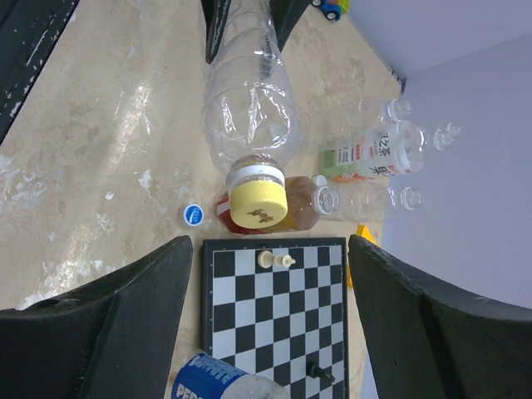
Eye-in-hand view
Operator: Looking at the bottle at (250, 114), would the chessboard at (274, 322) have to come closer to the camera or go farther from it to end up there?
Robot: closer
Operator: The chessboard at (274, 322) is the destination. Which way should the white cap at (193, 214) be pushed: left or right?
Robot: right
Operator: To get the white cap at (193, 214) over to the yellow cap at (258, 203), would it have to move closer to the camera or farther from the camera?
Robot: closer
Operator: Image question: is the chessboard at (274, 322) up or down from the white cap at (193, 214)?
Robot: down
Operator: Moving the chessboard at (274, 322) toward the bottle at (250, 114): up or down, as seen in the picture?
Robot: up
Operator: Looking at the gripper camera image, is the yellow cap at (258, 203) wider than 67 mm?
Robot: no
Operator: relative to the chessboard at (274, 322), is the yellow cap at (258, 203) down or up in the photo
Robot: up
